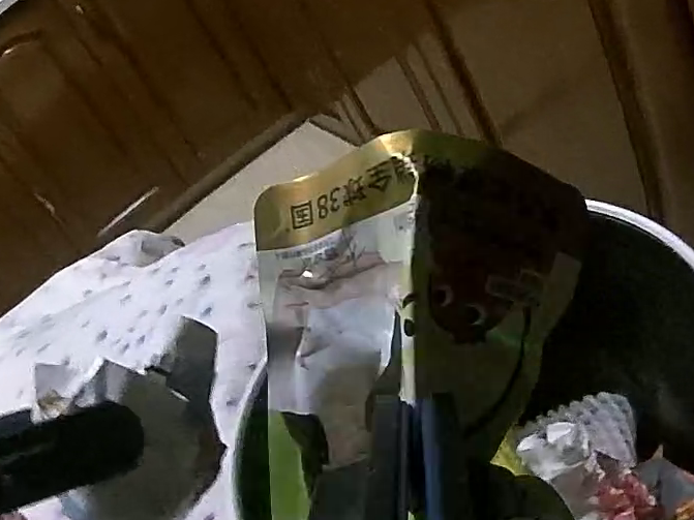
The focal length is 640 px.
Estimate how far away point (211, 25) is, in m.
1.519
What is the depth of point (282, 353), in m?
0.143
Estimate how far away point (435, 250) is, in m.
0.133
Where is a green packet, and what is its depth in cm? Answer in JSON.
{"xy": [441, 241], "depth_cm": 13.4}
